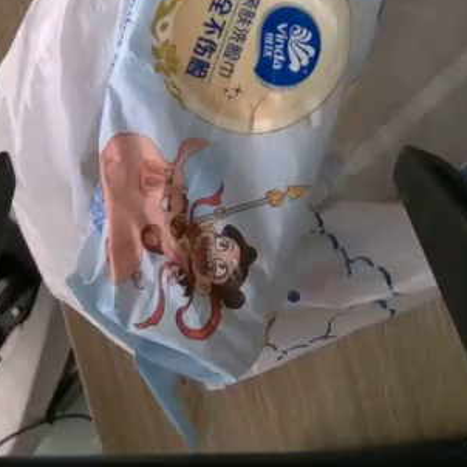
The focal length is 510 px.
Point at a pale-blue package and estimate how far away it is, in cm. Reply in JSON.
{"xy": [248, 36], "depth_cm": 14.9}
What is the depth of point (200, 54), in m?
0.153
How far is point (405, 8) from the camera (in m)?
0.229
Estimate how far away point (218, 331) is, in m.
0.150
